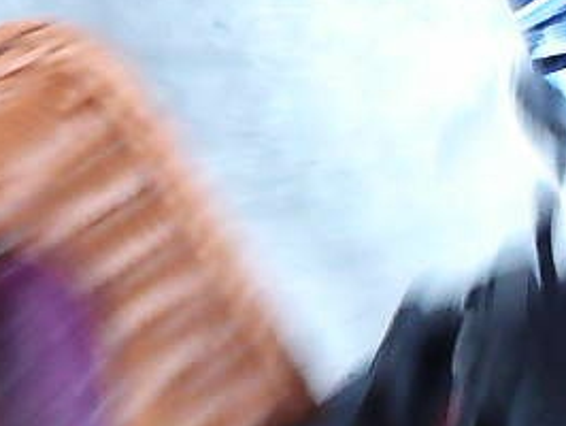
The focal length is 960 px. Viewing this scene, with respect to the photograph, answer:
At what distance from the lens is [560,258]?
0.322 metres

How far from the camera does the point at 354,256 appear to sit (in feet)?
1.953

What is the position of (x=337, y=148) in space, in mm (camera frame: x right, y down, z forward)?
(33, -40, 616)

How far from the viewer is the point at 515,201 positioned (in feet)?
2.417

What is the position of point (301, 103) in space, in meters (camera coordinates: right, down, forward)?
(0.010, -0.066, 0.603)

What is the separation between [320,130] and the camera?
23.97 inches

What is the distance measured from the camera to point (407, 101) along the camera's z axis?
0.682 m

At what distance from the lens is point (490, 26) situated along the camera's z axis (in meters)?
0.788

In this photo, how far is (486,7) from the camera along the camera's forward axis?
2.599ft

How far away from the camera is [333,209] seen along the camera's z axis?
1.951 ft

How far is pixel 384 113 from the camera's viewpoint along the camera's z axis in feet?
2.158
